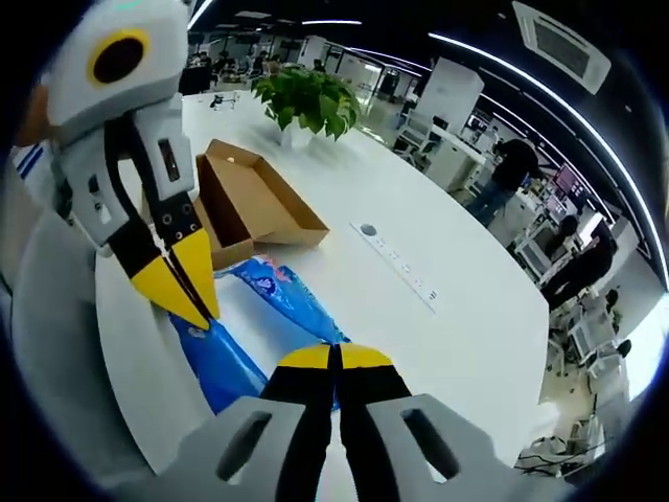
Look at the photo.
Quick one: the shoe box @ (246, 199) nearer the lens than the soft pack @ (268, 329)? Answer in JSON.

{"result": false}

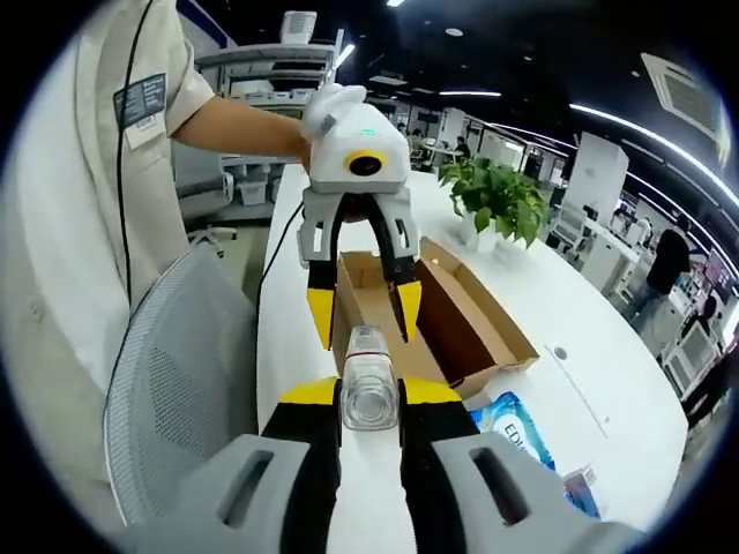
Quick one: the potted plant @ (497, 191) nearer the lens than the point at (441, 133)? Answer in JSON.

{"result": true}

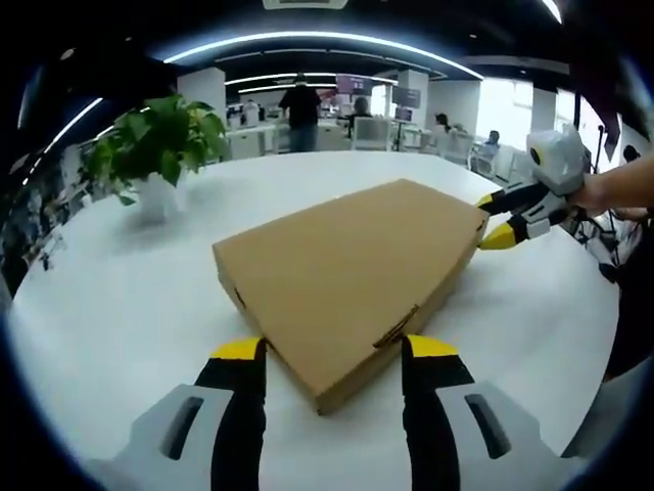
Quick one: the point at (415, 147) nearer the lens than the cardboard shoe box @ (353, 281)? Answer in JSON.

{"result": false}

